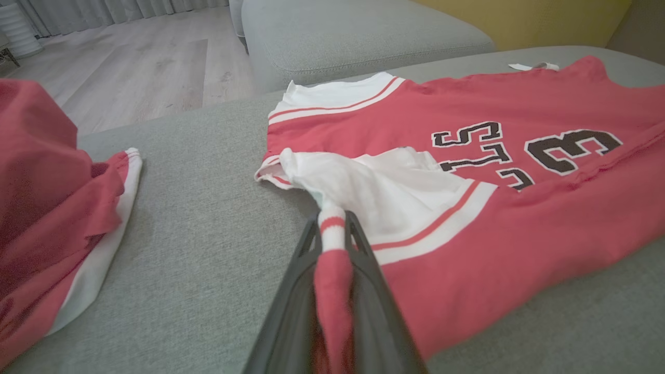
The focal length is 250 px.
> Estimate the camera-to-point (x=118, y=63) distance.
around 1575 millimetres
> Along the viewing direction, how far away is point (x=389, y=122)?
around 235 millimetres
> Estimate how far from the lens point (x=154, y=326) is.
around 133 millimetres
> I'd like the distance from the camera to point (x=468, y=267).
around 116 millimetres
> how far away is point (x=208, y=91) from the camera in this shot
around 1201 millimetres
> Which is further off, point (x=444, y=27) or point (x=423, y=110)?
point (x=444, y=27)
